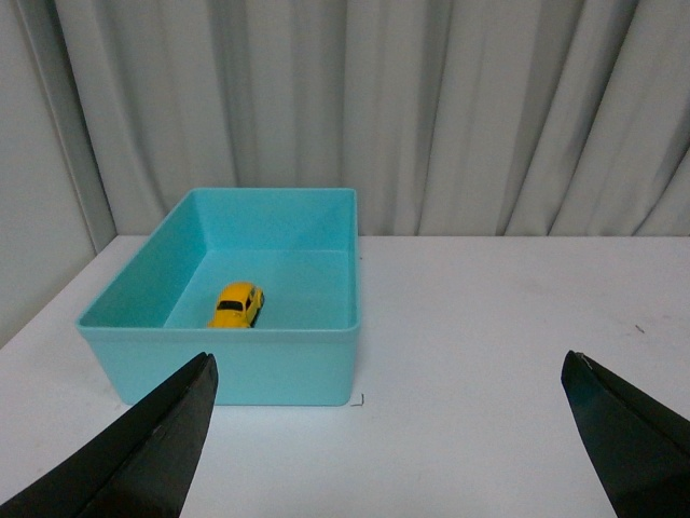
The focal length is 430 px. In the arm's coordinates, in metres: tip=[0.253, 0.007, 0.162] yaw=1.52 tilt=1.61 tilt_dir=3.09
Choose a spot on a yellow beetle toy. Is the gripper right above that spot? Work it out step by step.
Yellow beetle toy: at (238, 305)
Going straight down, the gripper lands: below the picture
Offset right in the picture ≈ -0.119 m
Offset up in the picture ≈ 0.313 m
Picture right, in the arm's axes = (cos(yaw), sin(yaw)) = (cos(1.52), sin(1.52)) = (0.051, 0.999)
Picture up, in the arm's axes = (-sin(yaw), cos(yaw)) = (-0.999, 0.051)
Move = offset right · picture right + offset up · picture up = -0.119 · (0.051, 0.999) + 0.313 · (-0.999, 0.051) = (-0.319, -0.103) m
Goal = tip + move = (0.253, 0.007) + (-0.319, -0.103) = (-0.066, -0.096) m
Distance to move = √((-0.319)² + (-0.103)²) = 0.335 m
Lined up (within 0.02 m)? 0.335 ≥ 0.02, so no
